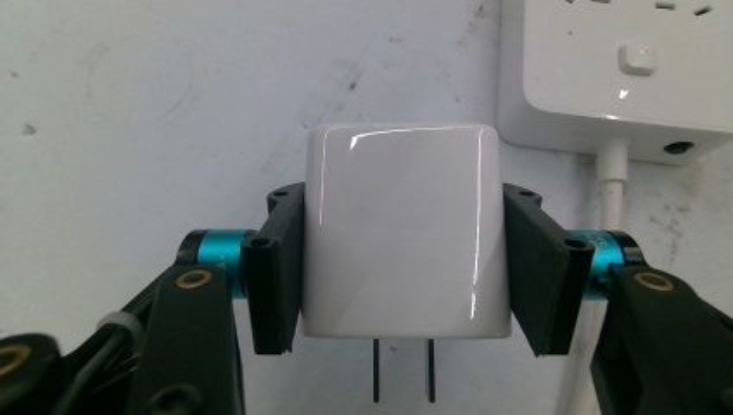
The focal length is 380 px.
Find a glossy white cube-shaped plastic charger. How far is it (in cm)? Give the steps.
Position in the image: (405, 272)
Edge pixels: (406, 127), (406, 336)
Size in the image = 336 - 127 = 209 px
Real size: about 4.3 cm
Depth = focal length * real size / size in the image = 380 * 4.3 / 209 = 7.8 cm
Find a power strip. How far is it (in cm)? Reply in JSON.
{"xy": [618, 68], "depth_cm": 14.2}
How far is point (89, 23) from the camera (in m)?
0.187
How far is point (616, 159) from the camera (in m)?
0.146
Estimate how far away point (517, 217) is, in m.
0.076
